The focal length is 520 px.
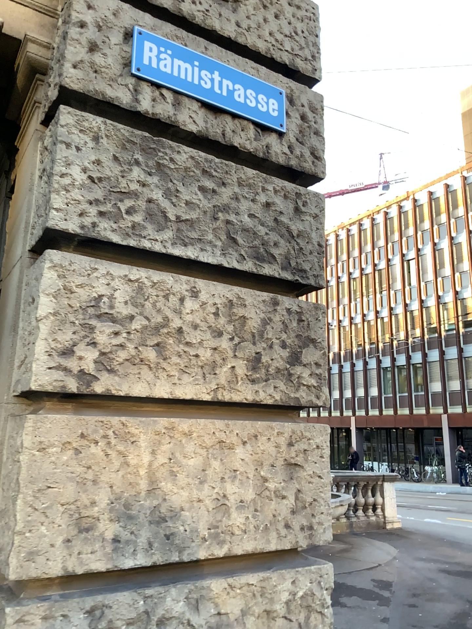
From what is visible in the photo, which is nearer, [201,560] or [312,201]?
[201,560]

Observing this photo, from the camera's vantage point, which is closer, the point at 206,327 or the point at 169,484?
the point at 169,484

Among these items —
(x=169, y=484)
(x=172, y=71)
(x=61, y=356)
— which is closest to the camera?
(x=61, y=356)

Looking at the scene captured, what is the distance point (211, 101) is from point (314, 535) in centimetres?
172

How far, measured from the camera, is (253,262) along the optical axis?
204cm

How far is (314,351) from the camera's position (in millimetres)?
2104

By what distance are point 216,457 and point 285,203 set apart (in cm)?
106

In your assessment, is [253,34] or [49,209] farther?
[253,34]

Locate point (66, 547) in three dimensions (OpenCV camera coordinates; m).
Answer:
(-0.48, 0.68, 1.47)

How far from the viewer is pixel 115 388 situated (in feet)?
5.43

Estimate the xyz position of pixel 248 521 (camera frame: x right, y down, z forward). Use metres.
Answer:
(0.05, 0.74, 1.82)

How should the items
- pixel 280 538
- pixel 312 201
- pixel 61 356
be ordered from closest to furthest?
1. pixel 61 356
2. pixel 280 538
3. pixel 312 201

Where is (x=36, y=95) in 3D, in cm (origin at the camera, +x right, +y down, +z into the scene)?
(-79, -84, 208)

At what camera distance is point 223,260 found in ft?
6.49

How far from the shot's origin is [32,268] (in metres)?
1.83

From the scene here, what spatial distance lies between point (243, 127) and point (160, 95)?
14.7 inches

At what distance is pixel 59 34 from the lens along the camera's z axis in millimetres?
1862

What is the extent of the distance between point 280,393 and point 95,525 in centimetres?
80

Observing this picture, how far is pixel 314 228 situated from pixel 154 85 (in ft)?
2.82

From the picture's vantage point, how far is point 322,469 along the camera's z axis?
79.1 inches

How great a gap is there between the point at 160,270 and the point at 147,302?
0.15 metres

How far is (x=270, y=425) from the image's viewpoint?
1.94m

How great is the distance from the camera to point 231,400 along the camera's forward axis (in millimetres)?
1878
